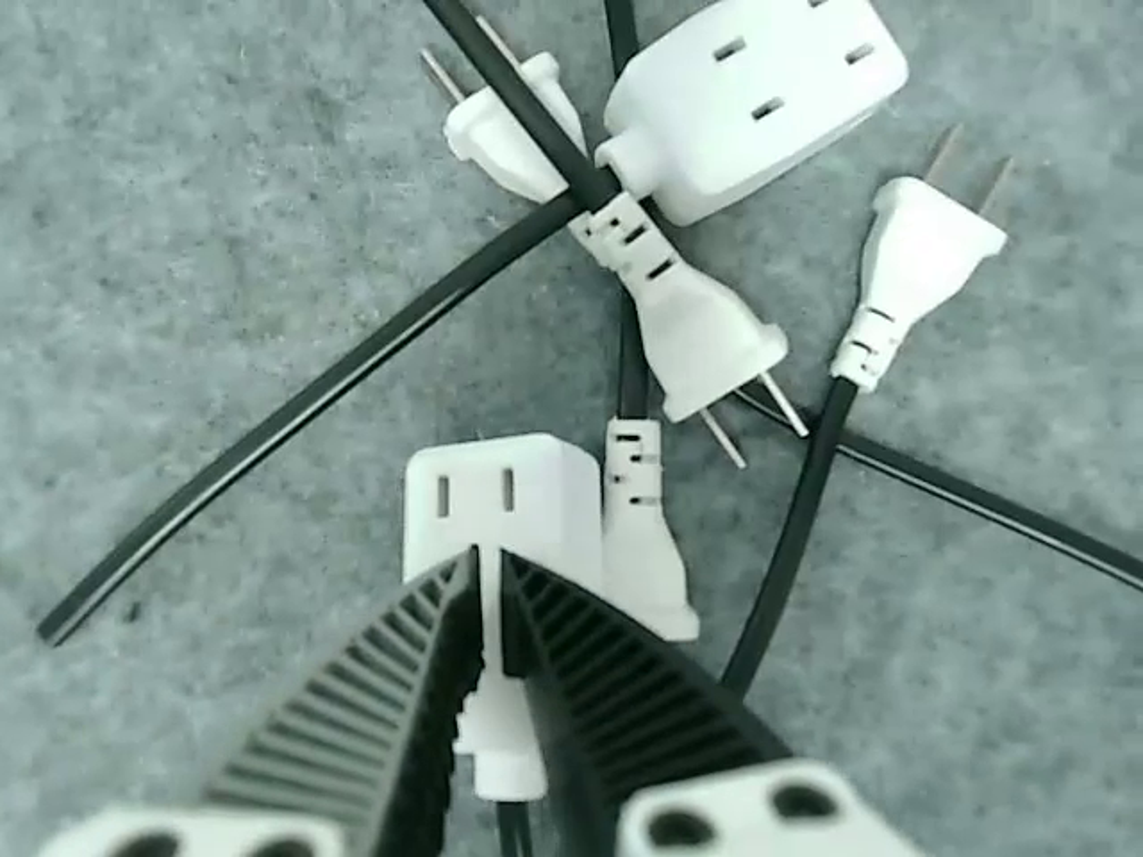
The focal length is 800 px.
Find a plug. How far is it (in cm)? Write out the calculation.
Pixel: (926, 245)
Opposite edges: (874, 224), (953, 296)
Span in pixels = sqrt((953 - 874)^2 + (296 - 224)^2) = 107 px
True span: about 2.1 cm
Depth = focal length * true span / span in pixels = 800 * 2.1 / 107 = 15.7 cm
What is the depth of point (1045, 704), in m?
0.16
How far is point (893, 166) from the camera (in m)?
0.16
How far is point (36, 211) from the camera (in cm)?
14.9
